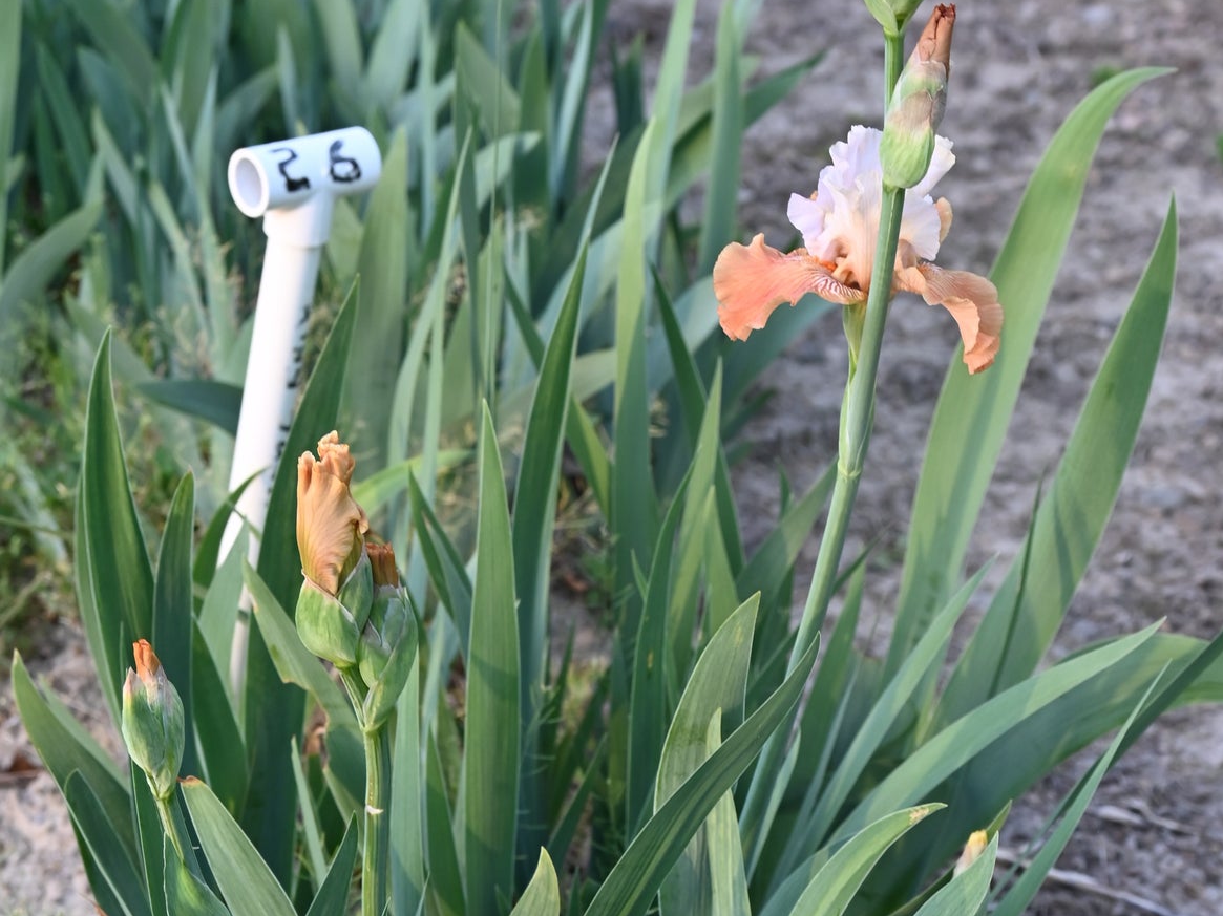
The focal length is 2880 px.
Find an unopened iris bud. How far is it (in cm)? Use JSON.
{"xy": [331, 555], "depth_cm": 94.0}
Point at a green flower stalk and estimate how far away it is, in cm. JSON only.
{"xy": [897, 162], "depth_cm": 93.1}
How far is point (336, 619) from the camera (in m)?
0.95
